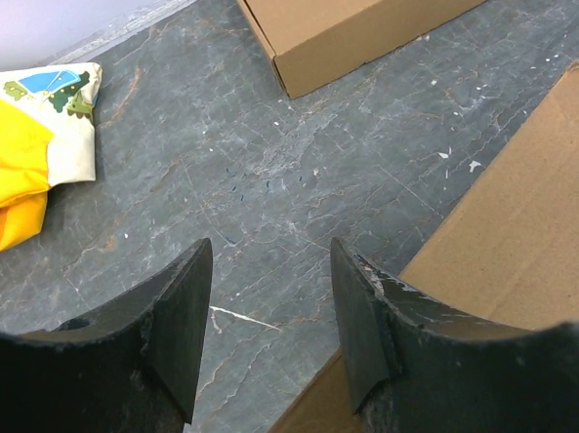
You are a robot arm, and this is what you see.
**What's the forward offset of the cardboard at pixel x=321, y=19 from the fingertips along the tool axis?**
252 mm.

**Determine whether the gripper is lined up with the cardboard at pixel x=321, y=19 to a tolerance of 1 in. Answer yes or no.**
No.

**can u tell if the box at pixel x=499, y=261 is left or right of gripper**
Right.

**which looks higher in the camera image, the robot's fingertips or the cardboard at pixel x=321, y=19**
The cardboard at pixel x=321, y=19.

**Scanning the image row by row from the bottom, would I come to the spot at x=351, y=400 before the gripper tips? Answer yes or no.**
Yes.

